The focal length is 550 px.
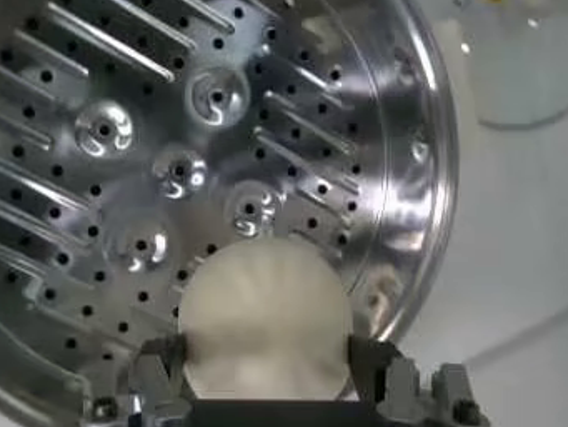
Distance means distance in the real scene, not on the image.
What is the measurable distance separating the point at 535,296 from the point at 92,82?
534mm

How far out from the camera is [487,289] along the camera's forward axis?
609mm

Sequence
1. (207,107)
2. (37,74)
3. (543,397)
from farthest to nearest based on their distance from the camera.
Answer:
(543,397)
(207,107)
(37,74)

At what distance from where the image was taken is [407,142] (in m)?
0.35

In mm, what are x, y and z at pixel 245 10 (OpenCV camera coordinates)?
(-25, -126, 340)

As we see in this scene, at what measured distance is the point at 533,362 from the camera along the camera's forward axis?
0.58 meters

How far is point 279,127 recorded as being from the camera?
35.2cm

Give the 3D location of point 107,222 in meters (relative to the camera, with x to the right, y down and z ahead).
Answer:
(-0.108, 0.006, 0.324)

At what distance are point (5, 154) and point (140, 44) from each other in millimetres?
102

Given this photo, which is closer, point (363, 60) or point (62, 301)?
point (62, 301)

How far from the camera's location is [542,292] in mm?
636

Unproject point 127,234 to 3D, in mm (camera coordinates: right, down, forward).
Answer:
(-97, 13, 329)

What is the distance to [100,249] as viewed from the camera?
32.5 centimetres

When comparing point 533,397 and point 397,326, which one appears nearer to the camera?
point 397,326

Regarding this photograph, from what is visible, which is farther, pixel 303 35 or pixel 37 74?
pixel 303 35

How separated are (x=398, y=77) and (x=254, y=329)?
0.19 meters

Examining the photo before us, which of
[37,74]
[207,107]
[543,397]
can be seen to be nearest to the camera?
[37,74]

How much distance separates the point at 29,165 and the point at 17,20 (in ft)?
0.27

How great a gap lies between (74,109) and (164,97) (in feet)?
0.17

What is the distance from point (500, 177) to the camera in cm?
60.2

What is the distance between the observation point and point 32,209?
1.020 ft

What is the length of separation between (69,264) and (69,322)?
0.04 meters

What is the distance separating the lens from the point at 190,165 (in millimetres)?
337
